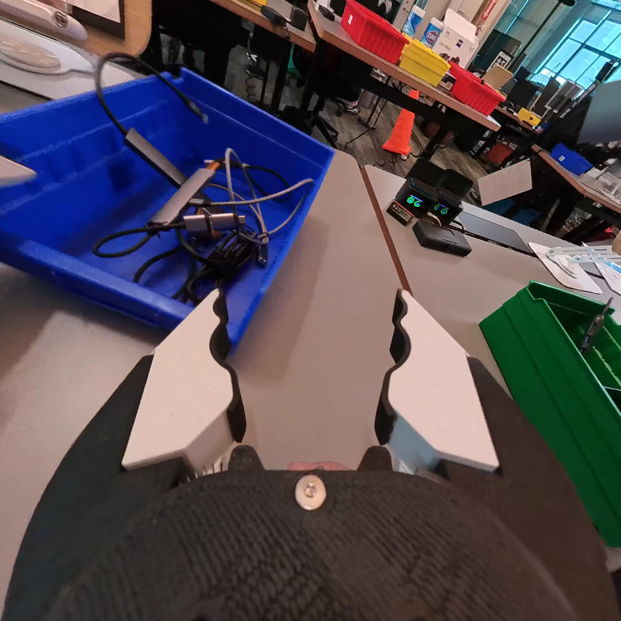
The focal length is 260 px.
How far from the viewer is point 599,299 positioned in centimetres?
72.9

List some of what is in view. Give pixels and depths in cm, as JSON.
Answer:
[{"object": "hub", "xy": [178, 198], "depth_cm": 26.4}, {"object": "green bin", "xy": [537, 386], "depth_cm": 34.3}, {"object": "orange cone", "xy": [399, 134], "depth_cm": 283.5}]

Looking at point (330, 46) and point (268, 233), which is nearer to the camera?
point (268, 233)

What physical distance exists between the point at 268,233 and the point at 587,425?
1.423 ft

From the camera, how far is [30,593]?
41mm

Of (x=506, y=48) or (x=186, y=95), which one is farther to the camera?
(x=506, y=48)

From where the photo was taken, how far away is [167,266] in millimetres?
276

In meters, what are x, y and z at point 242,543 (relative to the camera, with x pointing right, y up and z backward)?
(-0.011, -0.039, -0.043)

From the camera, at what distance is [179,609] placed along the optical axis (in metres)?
0.037

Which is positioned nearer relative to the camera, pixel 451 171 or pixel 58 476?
pixel 58 476

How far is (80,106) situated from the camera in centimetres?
22.2

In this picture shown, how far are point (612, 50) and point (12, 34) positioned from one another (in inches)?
317.18

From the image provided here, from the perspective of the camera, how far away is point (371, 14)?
1447 mm

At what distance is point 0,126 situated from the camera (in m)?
0.177

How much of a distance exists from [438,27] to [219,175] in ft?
7.363

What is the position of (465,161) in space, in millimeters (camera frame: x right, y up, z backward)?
(2375, 2286, -3999)

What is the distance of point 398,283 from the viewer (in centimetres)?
41.9

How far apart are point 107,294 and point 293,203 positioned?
0.291 m
